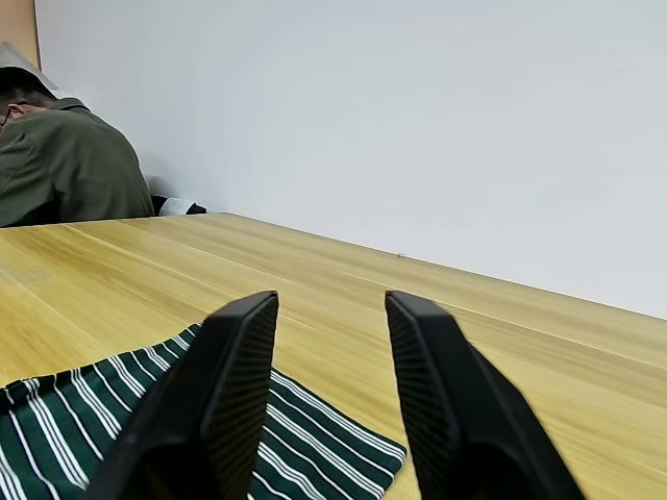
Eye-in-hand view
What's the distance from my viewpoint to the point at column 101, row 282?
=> 51.1 cm
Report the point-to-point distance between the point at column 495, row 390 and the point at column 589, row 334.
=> 56.0 cm
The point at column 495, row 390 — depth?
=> 6.0 cm
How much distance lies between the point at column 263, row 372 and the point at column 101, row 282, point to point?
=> 55.6 cm
